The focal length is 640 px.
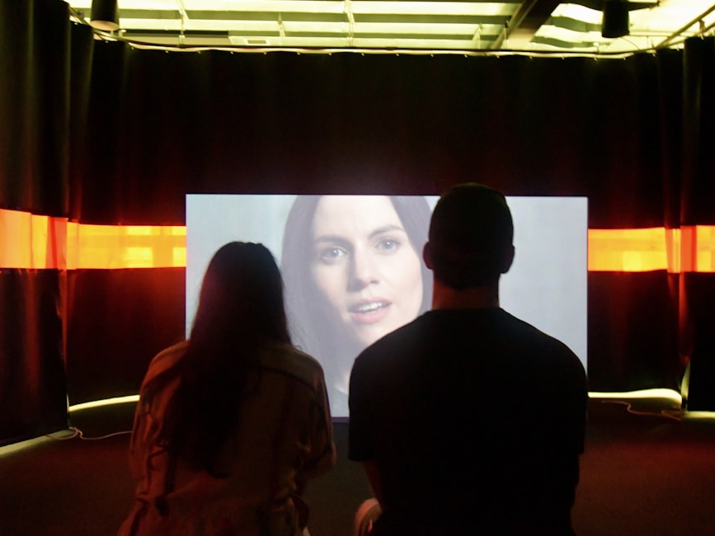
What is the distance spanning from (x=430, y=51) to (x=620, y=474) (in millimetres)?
2853

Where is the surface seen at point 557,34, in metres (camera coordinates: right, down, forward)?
(1.45, -1.70, 4.59)

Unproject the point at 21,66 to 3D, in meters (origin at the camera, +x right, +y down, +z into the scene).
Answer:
(-1.72, -1.03, 3.28)

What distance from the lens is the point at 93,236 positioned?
13.7ft

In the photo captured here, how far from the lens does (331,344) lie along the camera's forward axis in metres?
3.21

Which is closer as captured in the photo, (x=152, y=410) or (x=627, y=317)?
(x=152, y=410)

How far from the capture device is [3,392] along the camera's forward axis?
3.17 meters

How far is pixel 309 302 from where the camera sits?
321 cm

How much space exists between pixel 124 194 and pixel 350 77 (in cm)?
168

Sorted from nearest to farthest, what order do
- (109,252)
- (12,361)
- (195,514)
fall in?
(195,514) → (12,361) → (109,252)

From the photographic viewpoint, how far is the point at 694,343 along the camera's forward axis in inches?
154

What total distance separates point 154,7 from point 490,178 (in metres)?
2.50

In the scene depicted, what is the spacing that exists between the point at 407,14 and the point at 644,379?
117 inches

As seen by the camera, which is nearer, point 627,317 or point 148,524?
point 148,524

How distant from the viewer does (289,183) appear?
4289mm

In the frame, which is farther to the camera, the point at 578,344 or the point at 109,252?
the point at 109,252

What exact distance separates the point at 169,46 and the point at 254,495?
3662 millimetres

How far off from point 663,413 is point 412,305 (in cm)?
194

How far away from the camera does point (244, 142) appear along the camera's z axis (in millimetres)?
4266

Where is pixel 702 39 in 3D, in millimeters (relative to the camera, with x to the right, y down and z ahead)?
(2171, -1436, 3963)

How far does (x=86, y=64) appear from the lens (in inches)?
154

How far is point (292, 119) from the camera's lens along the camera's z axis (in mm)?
4260

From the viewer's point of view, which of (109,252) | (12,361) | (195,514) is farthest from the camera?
(109,252)
